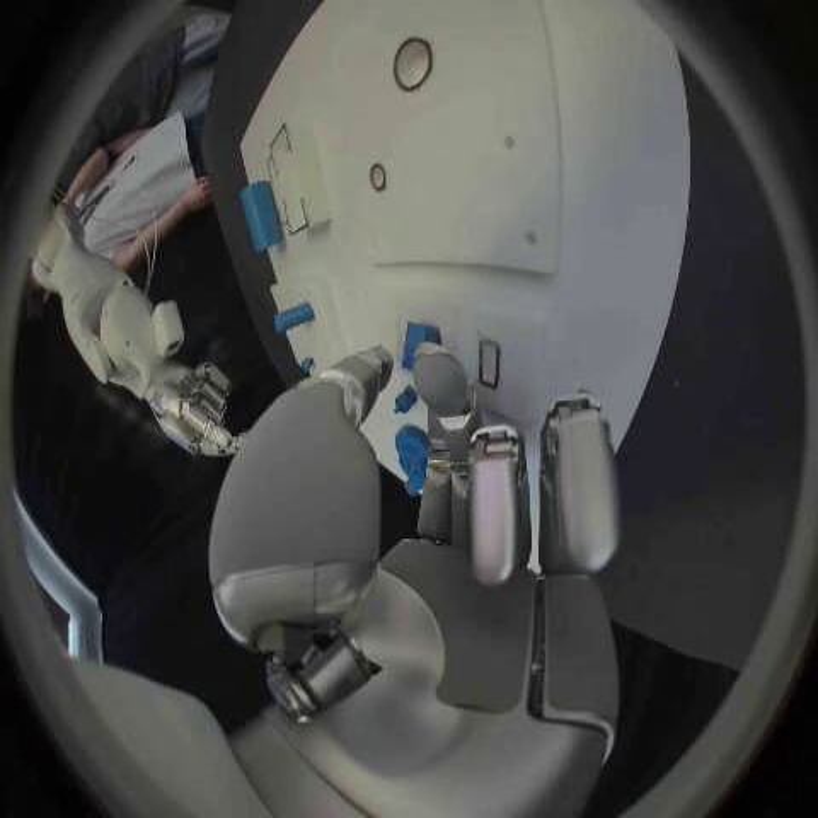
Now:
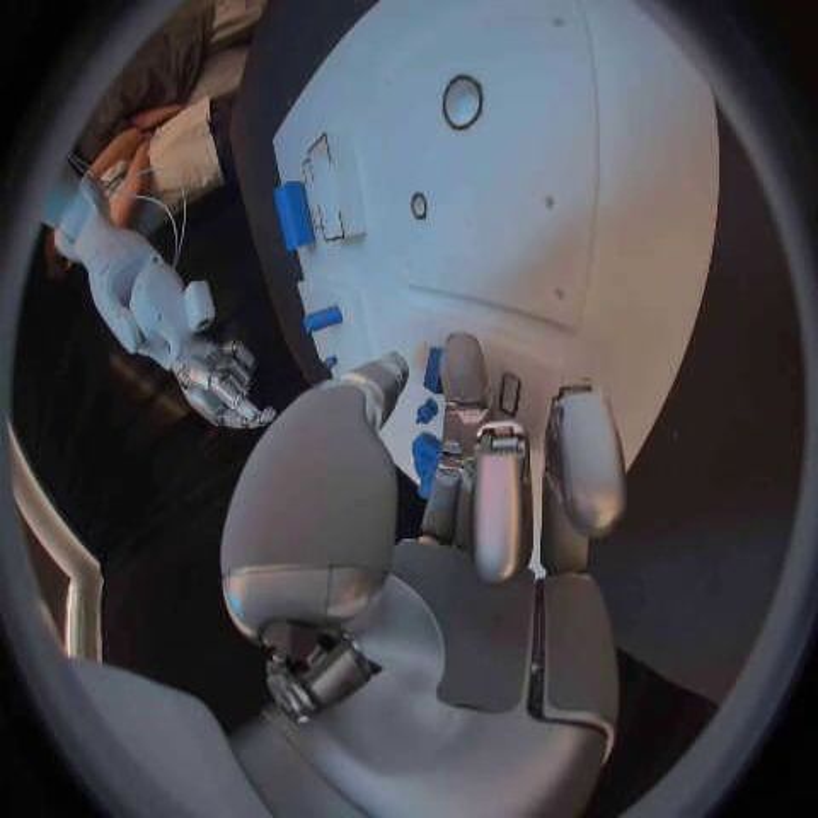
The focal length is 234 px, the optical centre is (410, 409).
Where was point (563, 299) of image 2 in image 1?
[535, 243]
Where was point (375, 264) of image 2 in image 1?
[342, 250]
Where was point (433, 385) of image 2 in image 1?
[411, 362]
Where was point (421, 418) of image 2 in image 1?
[401, 407]
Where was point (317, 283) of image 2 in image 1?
[289, 282]
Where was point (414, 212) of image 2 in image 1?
[374, 184]
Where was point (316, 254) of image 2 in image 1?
[286, 253]
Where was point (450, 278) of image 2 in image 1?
[416, 246]
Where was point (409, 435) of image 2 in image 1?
[392, 428]
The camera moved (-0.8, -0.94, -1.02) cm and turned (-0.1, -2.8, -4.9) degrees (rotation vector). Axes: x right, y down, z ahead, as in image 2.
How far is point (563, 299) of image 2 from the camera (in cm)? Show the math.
Same point in image 1: (535, 243)
Lens distortion: too large to triangulate
Depth by eye: about 8.1 cm
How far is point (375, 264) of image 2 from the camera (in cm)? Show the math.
Same point in image 1: (342, 250)
Lens distortion: too large to triangulate
Depth by eye: about 16.9 cm
